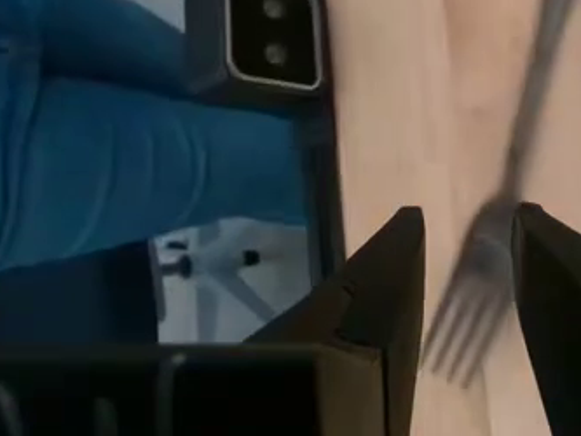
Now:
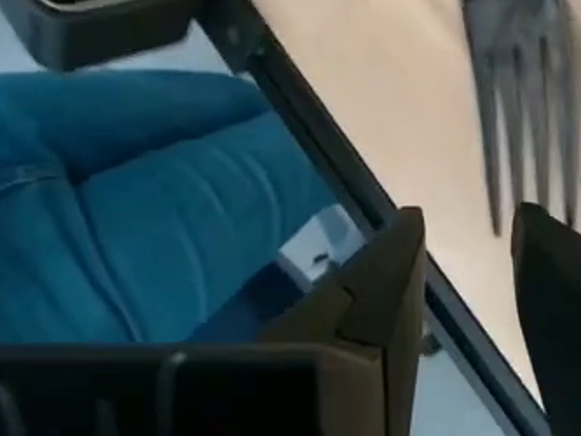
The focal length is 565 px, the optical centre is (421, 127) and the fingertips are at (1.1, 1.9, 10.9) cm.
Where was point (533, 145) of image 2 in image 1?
[465, 333]
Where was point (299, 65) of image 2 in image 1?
[342, 170]
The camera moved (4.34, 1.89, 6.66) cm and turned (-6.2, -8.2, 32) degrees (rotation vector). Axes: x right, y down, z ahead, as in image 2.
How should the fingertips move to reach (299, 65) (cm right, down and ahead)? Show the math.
Match in image 1: (342, 170)
Lens distortion: small
Without the rotation = (342, 170) rotated by (6.2, 8.2, -32) degrees = (437, 125)
Shift in x = 437 - 299 = 138 px
Pixels from centre = 437 - 421 = 16 px
Depth = (focal length · move right - pixels from centre · move ahead) / shift = (565 · 4.34 - 16 · 6.66) / 138 = (2452.1 - 106.56) / 138 = 2345.54 / 138 = 17.0 cm
Right of the camera = (x - centre x) · depth / focal length = (299 - 421) · 17.0 / 565 = -3.7 cm
Down from the camera = (y - centre y) · depth / focal length = (65 - 127) · 17.0 / 565 = -1.9 cm
From the fingertips = (right, down, depth) - fingertips = (-3.7, -1.9, 17.0) - (1.1, 1.9, 10.9) = (-4.8, -3.8, 6.1) cm
Between the fingers? no
